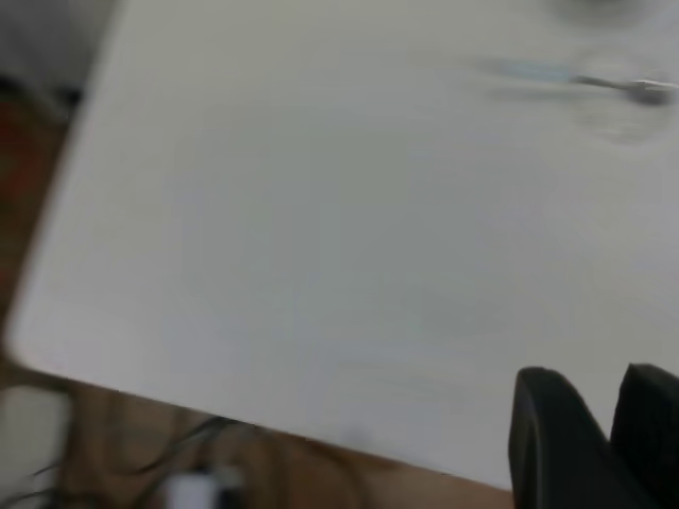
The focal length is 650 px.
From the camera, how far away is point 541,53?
553 millimetres

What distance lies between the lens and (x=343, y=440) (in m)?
0.474

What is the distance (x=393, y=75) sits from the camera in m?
0.552

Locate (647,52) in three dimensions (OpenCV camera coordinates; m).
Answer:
(0.252, -0.176, 0.549)

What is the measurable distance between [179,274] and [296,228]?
9.8cm

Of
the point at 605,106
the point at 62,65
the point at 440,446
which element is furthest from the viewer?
the point at 62,65

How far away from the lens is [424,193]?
0.522 metres

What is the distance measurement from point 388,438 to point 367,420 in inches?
0.78

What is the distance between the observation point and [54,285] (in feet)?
1.686

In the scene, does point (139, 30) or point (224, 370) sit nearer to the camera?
point (224, 370)

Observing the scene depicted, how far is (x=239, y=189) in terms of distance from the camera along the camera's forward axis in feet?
1.736

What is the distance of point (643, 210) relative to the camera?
0.510m

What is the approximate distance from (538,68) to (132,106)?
34.3 centimetres

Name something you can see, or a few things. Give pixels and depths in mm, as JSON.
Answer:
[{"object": "blue spoon", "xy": [594, 81], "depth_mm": 543}]

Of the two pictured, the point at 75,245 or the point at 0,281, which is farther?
the point at 0,281

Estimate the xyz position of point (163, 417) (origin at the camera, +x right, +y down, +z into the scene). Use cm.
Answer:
(-37.4, 31.8, 133.8)

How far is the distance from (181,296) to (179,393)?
0.245 feet

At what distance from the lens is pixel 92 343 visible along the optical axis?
0.501 m
